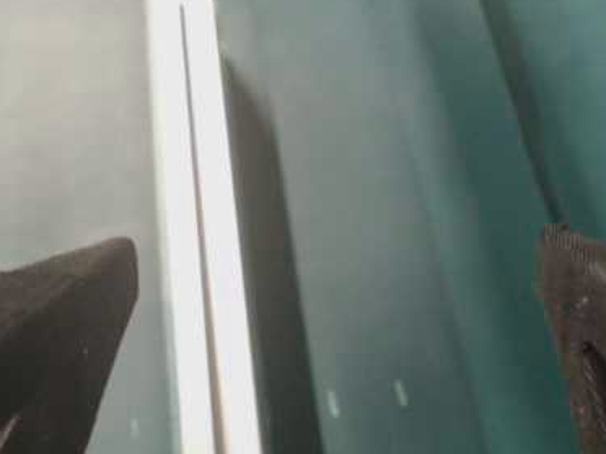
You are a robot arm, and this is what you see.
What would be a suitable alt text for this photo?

A blurry close-up of a white strip between grey-green surfaces, with dark gripper fingers at the edges.

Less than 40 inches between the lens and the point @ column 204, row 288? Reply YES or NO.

YES.

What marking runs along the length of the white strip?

A thin dark line or groove runs lengthwise along it.

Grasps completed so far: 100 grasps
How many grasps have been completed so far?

100 grasps

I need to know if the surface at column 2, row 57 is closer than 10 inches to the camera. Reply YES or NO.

NO.

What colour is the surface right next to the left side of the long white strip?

Grey

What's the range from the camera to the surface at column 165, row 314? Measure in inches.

18.9 inches.

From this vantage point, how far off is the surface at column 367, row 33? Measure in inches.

22.9 inches.

